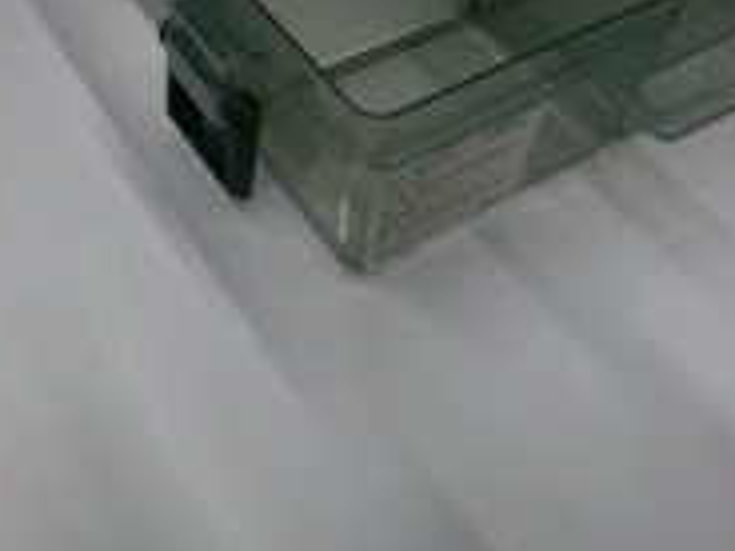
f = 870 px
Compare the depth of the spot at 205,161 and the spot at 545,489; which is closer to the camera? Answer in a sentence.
Between the spot at 205,161 and the spot at 545,489, the lens is nearest to the spot at 545,489.
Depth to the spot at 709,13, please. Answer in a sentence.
The spot at 709,13 is at a depth of 15.5 cm.
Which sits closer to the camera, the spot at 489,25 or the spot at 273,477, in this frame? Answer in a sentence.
When the spot at 489,25 and the spot at 273,477 are compared by distance to the camera, the closer is the spot at 273,477.
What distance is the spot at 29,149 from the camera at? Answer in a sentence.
The range from the camera to the spot at 29,149 is 17.1 cm.
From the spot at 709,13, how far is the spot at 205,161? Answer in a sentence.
The spot at 205,161 lies at a distance from the spot at 709,13 of about 9.4 cm.
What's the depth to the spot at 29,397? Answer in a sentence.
Measured from the camera, the spot at 29,397 is 14.1 cm away.
